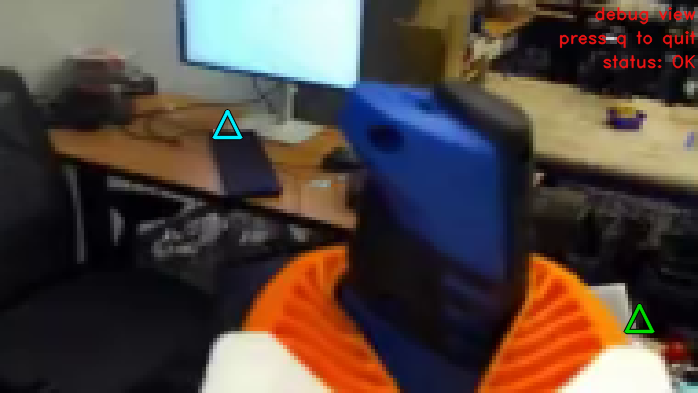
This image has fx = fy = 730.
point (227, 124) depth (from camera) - 7.4 ft
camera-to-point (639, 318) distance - 8.5 ft
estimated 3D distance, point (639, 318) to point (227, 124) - 5.4 ft
